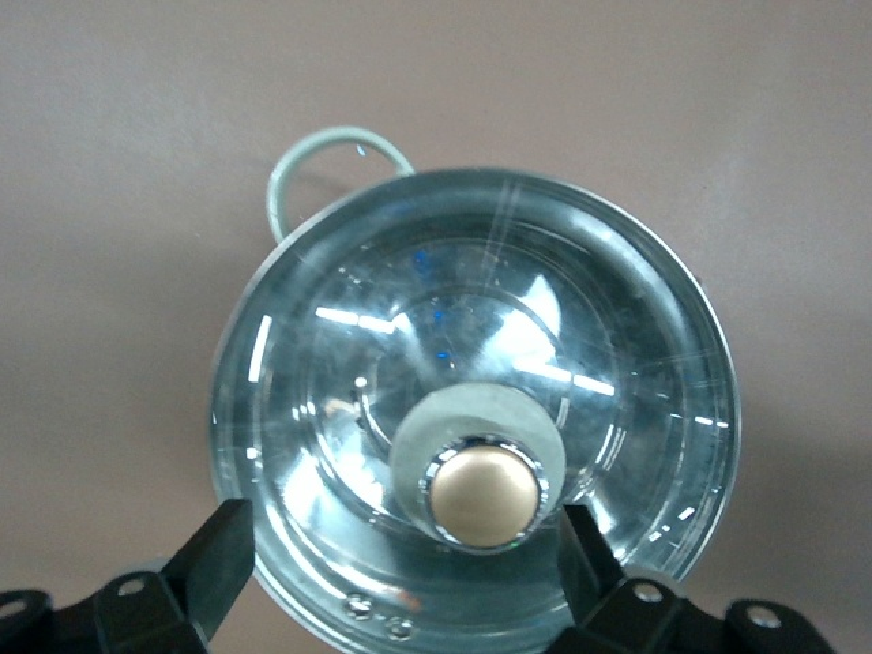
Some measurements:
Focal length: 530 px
In the wrist camera image, what side-to-side and up-down translation aligns the tool tip with the tan knob at (483, 489)? Tell me briefly.
2.5 cm to the right and 0.6 cm up, roughly.
How far ahead of the fingertips is the tan knob at (483, 489), measured along the gripper's pointing direction? Tell me briefly.
Approx. 2.0 cm.
